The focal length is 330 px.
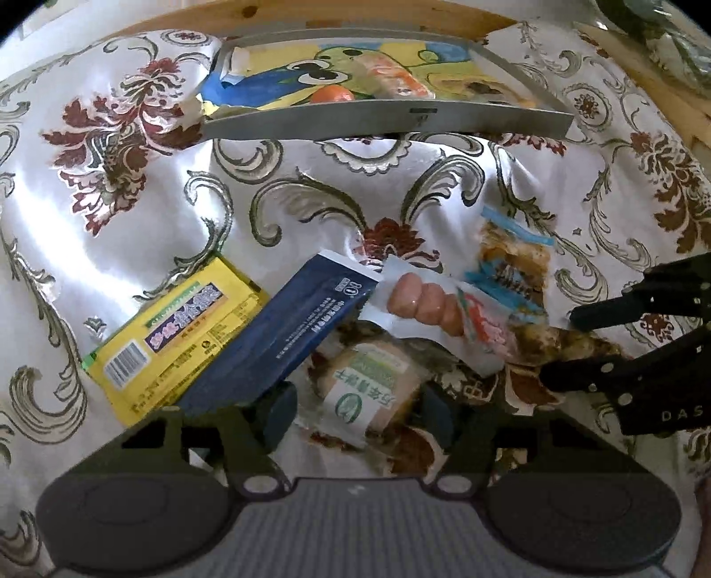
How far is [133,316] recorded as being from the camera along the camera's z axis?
0.156 metres

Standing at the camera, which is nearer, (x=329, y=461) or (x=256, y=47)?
(x=329, y=461)

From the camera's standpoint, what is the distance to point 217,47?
0.272 metres

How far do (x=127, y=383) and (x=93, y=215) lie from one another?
0.122 meters

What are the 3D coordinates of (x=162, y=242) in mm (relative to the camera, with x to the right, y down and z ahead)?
(-120, -40, 173)

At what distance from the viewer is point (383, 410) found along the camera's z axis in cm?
14.5

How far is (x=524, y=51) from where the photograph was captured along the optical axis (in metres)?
0.317

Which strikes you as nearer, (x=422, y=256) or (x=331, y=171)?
(x=331, y=171)

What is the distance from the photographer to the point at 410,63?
333mm

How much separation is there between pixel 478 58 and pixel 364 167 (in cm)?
37.0

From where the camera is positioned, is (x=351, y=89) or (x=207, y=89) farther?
(x=351, y=89)

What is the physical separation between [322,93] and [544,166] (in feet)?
0.625

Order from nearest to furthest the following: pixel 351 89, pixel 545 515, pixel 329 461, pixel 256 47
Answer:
pixel 545 515 < pixel 329 461 < pixel 351 89 < pixel 256 47

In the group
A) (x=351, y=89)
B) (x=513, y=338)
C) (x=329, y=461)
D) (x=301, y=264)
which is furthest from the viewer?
(x=351, y=89)

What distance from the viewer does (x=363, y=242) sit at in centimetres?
20.6

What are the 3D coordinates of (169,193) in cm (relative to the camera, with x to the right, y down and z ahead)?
(-11.4, -7.0, 16.7)

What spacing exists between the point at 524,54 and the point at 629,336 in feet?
1.326

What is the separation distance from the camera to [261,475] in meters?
0.062

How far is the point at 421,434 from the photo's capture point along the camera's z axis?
0.155 meters

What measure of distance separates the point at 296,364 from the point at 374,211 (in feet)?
0.342

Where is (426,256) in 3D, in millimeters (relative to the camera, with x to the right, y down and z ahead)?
(46, -35, 218)

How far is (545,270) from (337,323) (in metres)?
0.169

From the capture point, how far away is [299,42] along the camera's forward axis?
1.076ft
